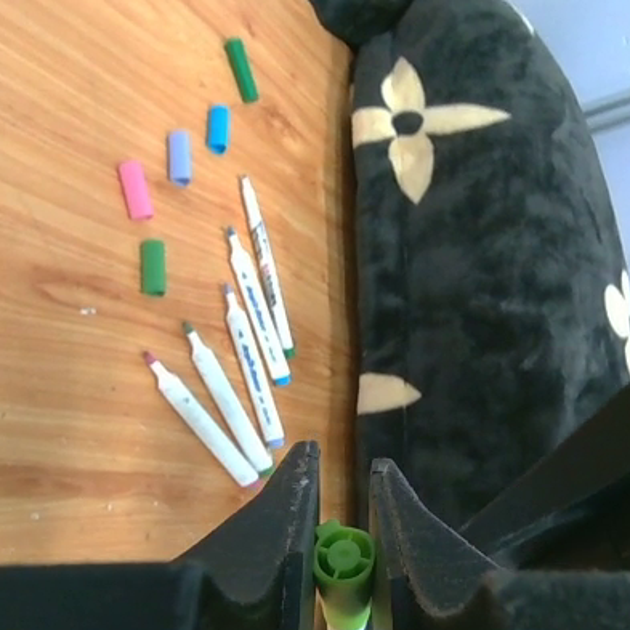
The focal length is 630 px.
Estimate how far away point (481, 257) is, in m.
0.487
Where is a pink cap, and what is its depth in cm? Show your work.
Location: (132, 172)
Opposite edges: (128, 160), (142, 218)
Size in pixels = sqrt((142 - 128)^2 + (218 - 160)^2) = 60 px
Real size: about 3.2 cm
Distance from the camera = focal length * real size / size in pixels = 630 * 3.2 / 60 = 33.6 cm
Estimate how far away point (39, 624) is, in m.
0.033
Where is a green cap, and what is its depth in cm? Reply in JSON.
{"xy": [345, 549], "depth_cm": 12.3}
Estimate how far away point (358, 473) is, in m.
0.488
